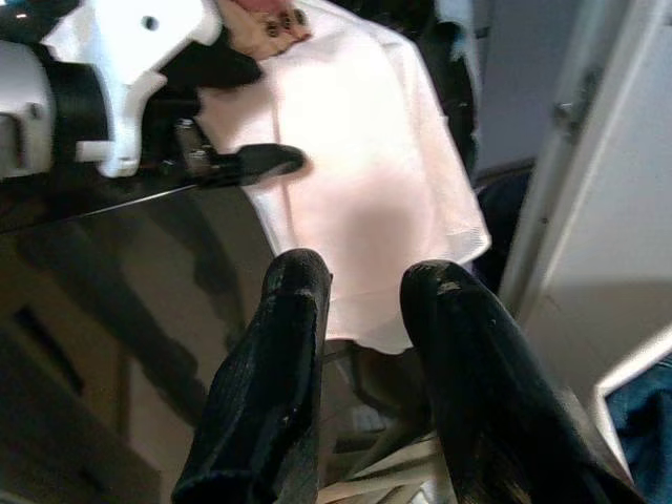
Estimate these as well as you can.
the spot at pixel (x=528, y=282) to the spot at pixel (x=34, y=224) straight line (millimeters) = 471
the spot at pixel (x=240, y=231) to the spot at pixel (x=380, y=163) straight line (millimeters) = 134
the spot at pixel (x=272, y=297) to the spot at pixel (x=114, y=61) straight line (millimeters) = 164
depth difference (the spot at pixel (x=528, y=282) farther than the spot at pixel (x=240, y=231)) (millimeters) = 100
